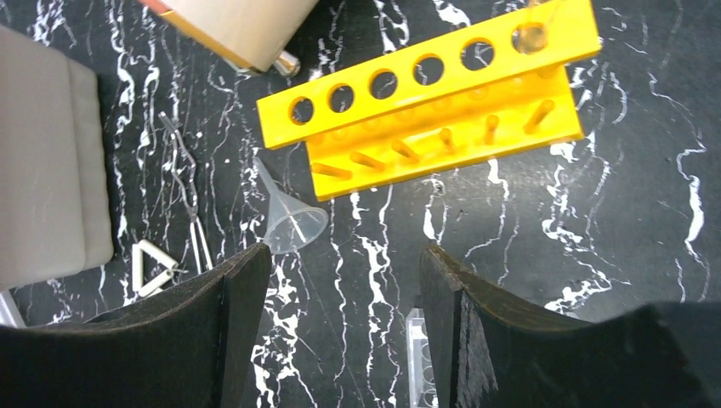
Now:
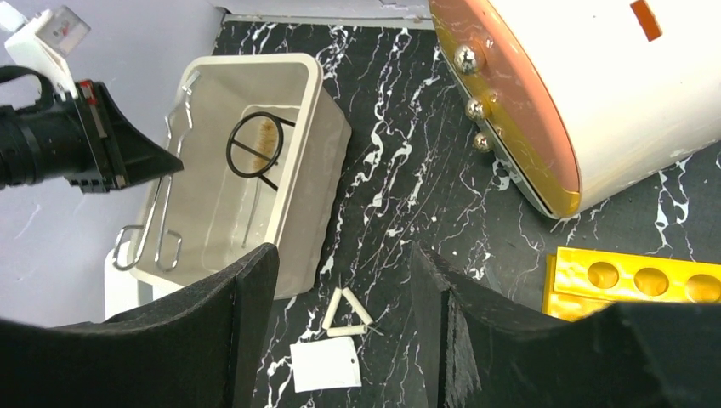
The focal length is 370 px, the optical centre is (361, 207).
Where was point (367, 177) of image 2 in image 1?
[128, 118]
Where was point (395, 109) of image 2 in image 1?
[131, 34]
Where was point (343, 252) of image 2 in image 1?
[132, 205]
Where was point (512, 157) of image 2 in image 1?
hidden
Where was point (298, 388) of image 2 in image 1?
hidden
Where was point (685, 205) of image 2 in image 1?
[404, 24]
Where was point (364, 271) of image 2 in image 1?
[155, 217]
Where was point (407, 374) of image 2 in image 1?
hidden
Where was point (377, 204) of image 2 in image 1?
[146, 142]
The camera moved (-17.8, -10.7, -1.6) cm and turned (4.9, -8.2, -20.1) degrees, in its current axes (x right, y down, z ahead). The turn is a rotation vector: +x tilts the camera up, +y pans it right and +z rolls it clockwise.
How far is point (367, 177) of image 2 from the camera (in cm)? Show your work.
Match in image 1: (128, 118)
Lens distortion: small
Corrected for the turn = (128, 118) rotated by (-4.9, 8.2, 20.1) degrees = (234, 96)
Disparity in x = 234 - 367 = -133 px
Pixels from centre = 234 - 361 = -127 px
Depth = (focal length * move right - pixels from centre * move ahead) / disparity = (370 * (-17.8) - (-127) * (-1.6)) / (-133) = (-6586 - 203.2) / (-133) = -6789.2 / (-133) = 51.0 cm
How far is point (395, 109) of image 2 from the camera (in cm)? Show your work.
Match in image 1: (131, 34)
Lens distortion: small
Corrected for the turn = (131, 34) rotated by (-4.9, 8.2, 20.1) degrees = (264, 28)
Disparity in x = 264 - 395 = -131 px
Pixels from centre = 264 - 361 = -97 px
Depth = (focal length * move right - pixels from centre * move ahead) / disparity = (370 * (-17.8) - (-97) * (-1.6)) / (-131) = (-6586 - 155.2) / (-131) = -6741.2 / (-131) = 51.5 cm
